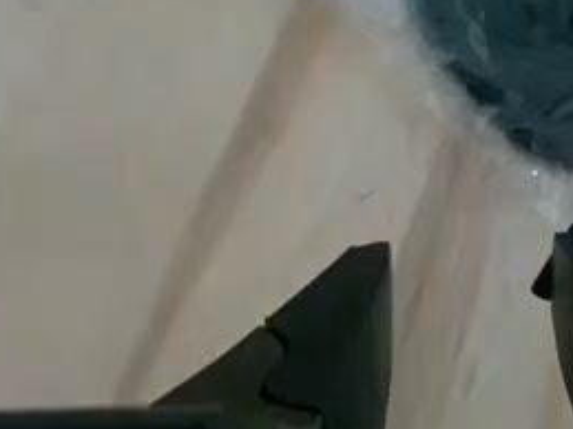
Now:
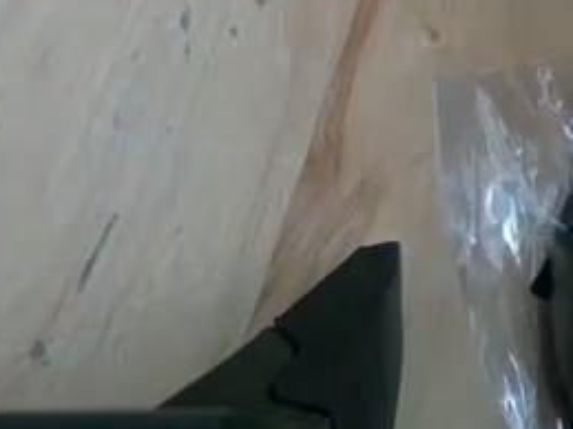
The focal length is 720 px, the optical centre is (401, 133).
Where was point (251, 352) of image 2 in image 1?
on the gripper
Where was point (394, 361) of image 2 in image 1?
on the gripper
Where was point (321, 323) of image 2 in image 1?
on the gripper
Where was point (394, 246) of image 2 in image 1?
on the gripper
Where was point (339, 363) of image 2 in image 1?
on the gripper
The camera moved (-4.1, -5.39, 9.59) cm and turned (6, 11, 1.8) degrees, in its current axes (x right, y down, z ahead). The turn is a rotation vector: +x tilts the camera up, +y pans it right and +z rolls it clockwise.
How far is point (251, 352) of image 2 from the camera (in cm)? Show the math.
Match in image 1: it moves with the camera, so can't triangulate
Depth by eye ≈ 6.9 cm
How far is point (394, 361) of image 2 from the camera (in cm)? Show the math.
Match in image 1: it moves with the camera, so can't triangulate
Depth by eye ≈ 9.5 cm
